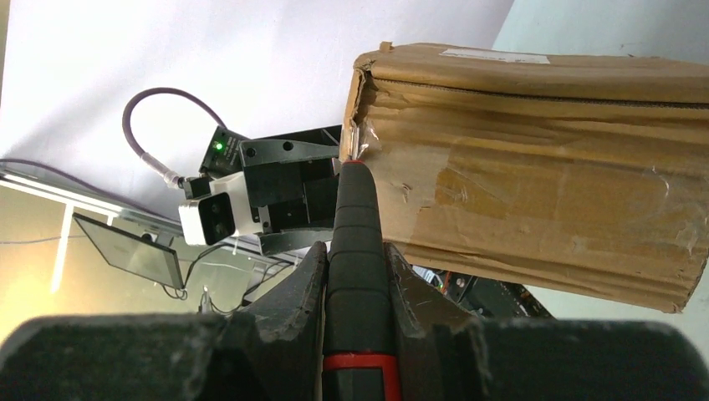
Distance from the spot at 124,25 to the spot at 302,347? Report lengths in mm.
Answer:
901 millimeters.
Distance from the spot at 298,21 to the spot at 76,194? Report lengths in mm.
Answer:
633 millimeters.
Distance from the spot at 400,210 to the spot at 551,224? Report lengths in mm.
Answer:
87 millimeters.
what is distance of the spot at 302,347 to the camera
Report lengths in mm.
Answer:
72 millimeters.
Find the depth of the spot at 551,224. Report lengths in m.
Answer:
0.204 meters.
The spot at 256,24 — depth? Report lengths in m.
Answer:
0.763 meters.
